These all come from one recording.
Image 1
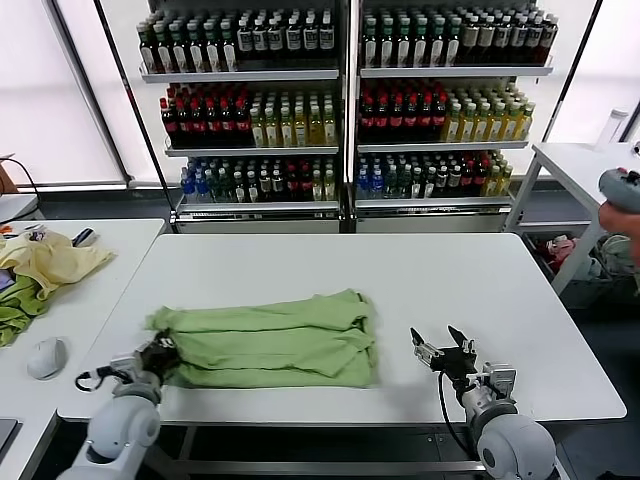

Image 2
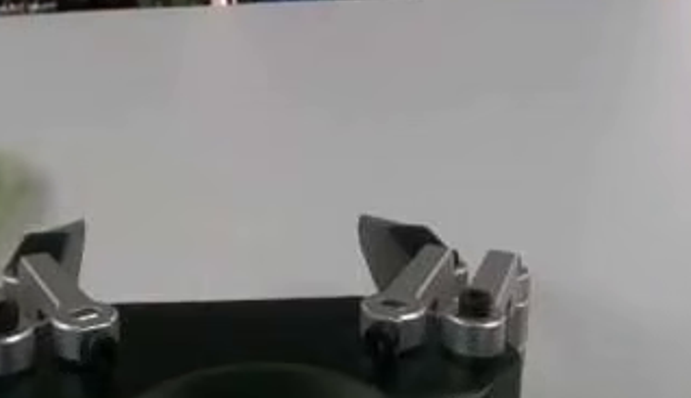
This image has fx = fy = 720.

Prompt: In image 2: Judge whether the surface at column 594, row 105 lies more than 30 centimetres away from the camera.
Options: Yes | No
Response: Yes

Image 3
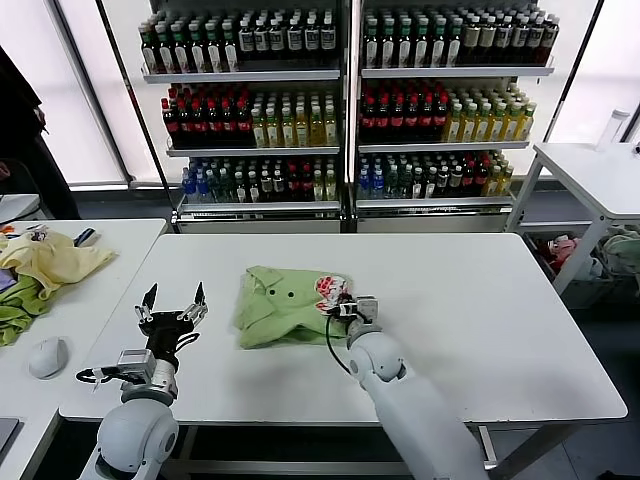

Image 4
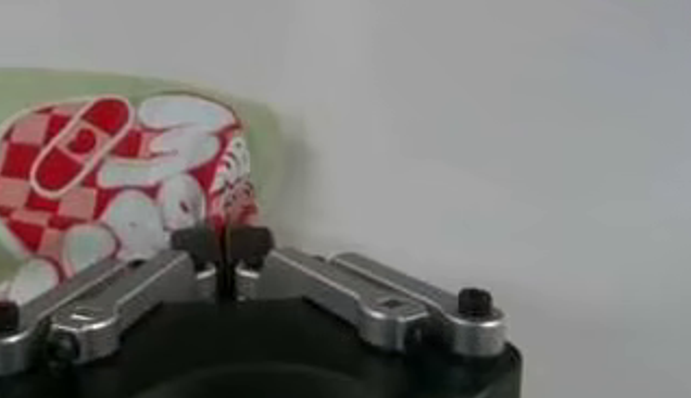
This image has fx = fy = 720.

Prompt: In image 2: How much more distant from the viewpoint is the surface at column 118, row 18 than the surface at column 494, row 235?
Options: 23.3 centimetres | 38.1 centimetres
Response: 23.3 centimetres

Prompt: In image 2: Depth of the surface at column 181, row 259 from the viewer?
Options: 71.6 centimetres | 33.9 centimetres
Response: 33.9 centimetres

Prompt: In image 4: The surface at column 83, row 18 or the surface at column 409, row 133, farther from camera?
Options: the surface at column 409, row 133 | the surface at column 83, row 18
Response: the surface at column 83, row 18

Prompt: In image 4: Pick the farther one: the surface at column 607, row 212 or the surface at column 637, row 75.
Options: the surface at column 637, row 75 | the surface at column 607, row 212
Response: the surface at column 637, row 75

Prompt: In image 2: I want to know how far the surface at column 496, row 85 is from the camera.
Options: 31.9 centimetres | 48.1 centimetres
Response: 48.1 centimetres

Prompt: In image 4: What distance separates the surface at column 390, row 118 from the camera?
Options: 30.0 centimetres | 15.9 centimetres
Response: 30.0 centimetres

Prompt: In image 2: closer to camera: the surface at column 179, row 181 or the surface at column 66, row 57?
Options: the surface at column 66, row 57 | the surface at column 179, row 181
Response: the surface at column 179, row 181

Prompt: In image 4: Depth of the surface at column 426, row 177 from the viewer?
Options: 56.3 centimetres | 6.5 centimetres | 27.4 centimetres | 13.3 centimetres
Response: 27.4 centimetres

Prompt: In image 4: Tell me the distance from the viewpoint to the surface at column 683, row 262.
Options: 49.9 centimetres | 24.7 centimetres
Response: 24.7 centimetres

